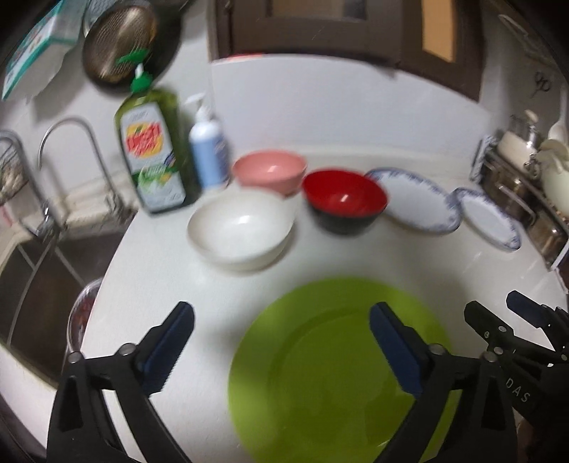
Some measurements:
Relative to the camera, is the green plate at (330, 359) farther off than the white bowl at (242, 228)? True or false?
false
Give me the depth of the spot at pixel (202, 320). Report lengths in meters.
0.216 m
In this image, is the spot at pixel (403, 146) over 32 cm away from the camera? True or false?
true
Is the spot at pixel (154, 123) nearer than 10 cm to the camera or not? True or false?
false
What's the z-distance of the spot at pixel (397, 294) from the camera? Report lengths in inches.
8.2 in
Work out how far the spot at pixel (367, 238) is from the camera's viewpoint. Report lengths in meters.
0.300 m
